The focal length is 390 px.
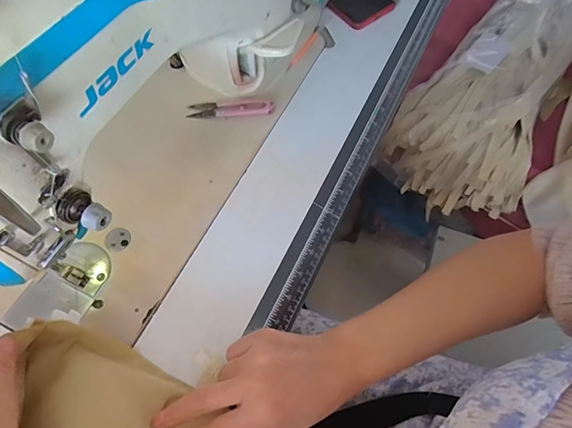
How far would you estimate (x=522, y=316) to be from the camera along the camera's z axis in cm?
32.1

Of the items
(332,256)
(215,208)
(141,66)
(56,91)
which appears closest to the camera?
(56,91)

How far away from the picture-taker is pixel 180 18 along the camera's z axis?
11.22 inches

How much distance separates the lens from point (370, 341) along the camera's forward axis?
0.308m

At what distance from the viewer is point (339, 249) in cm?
111.1

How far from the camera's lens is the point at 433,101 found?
0.652 metres

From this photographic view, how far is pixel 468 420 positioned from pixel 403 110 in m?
0.548

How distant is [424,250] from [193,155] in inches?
33.44

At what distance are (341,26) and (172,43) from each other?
1.013 feet

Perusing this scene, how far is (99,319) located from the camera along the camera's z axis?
13.88 inches

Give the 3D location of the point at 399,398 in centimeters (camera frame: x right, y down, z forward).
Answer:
(12.6, 20.6, 43.8)

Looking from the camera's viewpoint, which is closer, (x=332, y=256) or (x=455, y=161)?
(x=455, y=161)

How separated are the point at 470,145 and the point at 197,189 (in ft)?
1.528

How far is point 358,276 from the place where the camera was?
1088mm

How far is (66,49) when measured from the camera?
22.0 centimetres

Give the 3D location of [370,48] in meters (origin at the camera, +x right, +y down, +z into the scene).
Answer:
(0.109, -0.215, 0.508)

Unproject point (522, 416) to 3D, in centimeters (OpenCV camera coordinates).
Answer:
(13.4, 11.4, 22.2)

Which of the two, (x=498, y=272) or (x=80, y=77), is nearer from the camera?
(x=80, y=77)

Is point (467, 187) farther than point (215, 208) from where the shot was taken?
Yes

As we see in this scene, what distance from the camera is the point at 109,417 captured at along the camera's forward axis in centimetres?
28.3

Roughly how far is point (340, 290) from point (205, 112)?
0.748 meters

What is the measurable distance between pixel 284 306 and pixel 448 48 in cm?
61.6

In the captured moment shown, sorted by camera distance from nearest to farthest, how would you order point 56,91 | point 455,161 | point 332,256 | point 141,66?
point 56,91 < point 141,66 < point 455,161 < point 332,256
